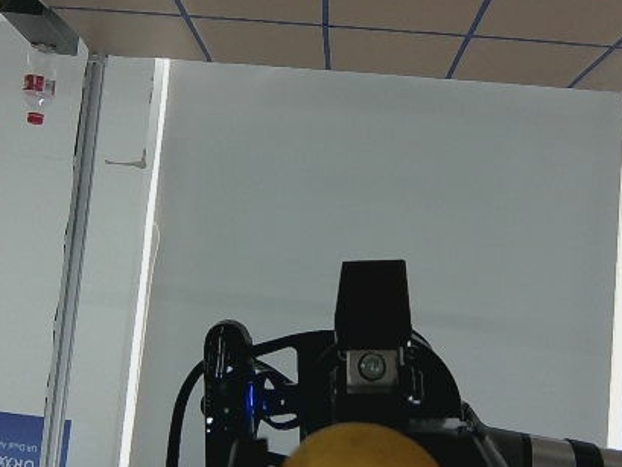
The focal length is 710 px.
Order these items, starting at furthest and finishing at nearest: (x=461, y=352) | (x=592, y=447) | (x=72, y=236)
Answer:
(x=461, y=352) > (x=72, y=236) > (x=592, y=447)

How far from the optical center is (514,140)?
245.7cm

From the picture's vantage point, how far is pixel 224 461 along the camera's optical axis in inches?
14.39

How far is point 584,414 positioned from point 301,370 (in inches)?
89.15

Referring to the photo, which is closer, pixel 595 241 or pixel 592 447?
pixel 592 447

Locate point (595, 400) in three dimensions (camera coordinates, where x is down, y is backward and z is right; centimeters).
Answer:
(55.3, -235.5, 93.9)

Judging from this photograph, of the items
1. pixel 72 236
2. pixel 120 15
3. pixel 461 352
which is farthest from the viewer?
pixel 461 352

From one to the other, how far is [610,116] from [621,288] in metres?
0.591

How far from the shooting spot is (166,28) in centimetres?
125.1

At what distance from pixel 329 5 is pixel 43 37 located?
627mm

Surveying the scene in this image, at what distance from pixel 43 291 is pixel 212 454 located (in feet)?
7.453

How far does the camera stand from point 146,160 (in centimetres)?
251.1

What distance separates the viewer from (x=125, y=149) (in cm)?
253.0

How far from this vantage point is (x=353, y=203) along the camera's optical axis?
2.474 meters

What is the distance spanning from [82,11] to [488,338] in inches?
67.59

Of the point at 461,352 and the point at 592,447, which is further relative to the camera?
the point at 461,352

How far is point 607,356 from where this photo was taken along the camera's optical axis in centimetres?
236.7

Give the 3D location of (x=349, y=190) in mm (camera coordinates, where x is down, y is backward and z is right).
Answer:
(-149, -2479, 133)

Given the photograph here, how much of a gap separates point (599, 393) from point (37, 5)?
6.699 feet

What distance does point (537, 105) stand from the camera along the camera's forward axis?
2.463 m

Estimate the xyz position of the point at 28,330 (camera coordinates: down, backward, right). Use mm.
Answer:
(338, -2448, -981)

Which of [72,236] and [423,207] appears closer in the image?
[72,236]

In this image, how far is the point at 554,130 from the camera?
2.451 m
